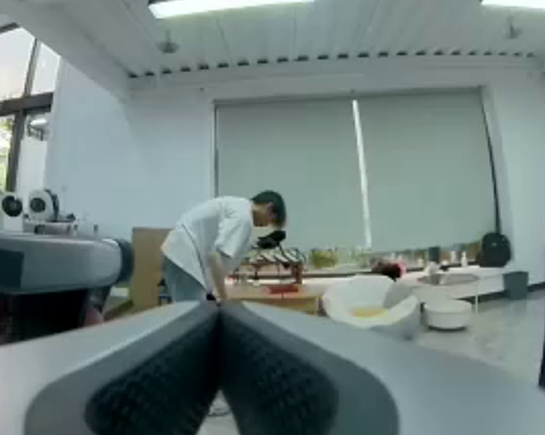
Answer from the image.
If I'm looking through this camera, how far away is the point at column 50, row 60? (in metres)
3.54

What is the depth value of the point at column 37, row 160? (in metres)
3.68

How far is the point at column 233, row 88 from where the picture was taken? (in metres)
3.34

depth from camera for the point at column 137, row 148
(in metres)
3.39

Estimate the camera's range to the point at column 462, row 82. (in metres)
3.27

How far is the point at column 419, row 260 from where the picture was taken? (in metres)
3.50

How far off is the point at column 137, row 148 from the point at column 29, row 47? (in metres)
2.93

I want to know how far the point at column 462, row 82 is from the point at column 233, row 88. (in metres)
2.80

